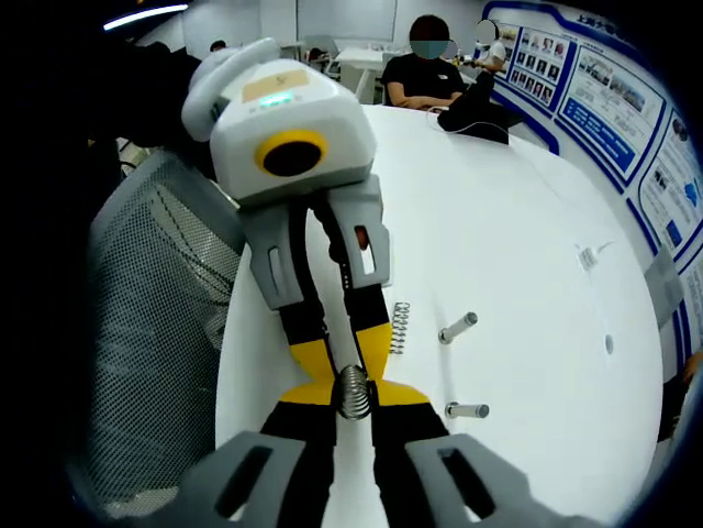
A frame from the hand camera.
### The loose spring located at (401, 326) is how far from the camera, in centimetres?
~22.1 cm

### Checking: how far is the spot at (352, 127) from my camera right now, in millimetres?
~73 mm

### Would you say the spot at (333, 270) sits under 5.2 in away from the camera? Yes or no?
No

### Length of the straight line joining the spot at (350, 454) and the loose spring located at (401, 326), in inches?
~5.3 in

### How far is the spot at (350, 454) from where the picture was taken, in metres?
~0.159 m

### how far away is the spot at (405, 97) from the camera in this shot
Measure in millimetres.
~836 mm

